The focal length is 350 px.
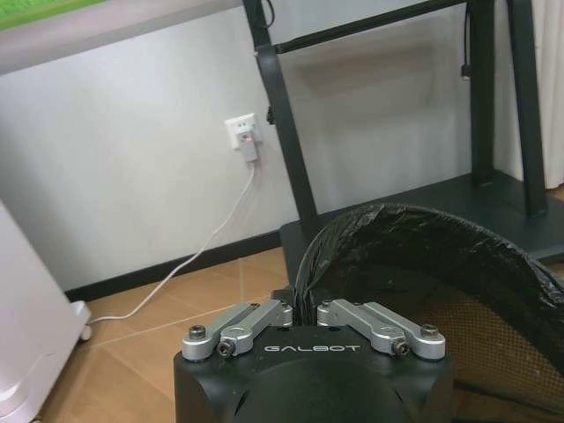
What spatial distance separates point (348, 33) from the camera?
638mm

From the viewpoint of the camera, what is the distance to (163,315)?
981 millimetres

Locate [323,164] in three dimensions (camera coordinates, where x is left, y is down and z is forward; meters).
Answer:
(-0.124, -0.161, 1.053)

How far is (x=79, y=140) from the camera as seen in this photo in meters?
0.93

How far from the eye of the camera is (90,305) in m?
1.11

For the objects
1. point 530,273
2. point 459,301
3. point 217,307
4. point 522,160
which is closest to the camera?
point 530,273

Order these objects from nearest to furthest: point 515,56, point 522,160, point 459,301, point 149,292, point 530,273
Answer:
point 530,273 < point 459,301 < point 515,56 < point 522,160 < point 149,292

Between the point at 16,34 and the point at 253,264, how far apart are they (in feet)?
2.77

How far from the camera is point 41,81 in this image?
859 millimetres

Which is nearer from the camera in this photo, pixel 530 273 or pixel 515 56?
pixel 530 273

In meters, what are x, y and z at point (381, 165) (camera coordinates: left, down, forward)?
(-0.306, -0.163, 1.078)

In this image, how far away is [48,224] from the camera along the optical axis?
3.340 ft

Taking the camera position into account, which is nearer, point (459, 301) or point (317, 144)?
point (459, 301)

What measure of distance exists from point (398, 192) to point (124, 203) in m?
0.85

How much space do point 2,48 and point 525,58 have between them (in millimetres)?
1183

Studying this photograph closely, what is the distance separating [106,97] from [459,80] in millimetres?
980

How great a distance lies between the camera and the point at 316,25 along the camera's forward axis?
2.905 ft

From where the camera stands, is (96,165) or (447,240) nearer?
(447,240)

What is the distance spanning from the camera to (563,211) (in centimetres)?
80.0

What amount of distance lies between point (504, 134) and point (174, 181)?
96.1 cm

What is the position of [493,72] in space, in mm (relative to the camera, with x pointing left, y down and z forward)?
(-529, -363, 856)

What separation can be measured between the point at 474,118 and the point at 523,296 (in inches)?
31.22

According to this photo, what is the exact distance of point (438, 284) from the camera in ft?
1.02
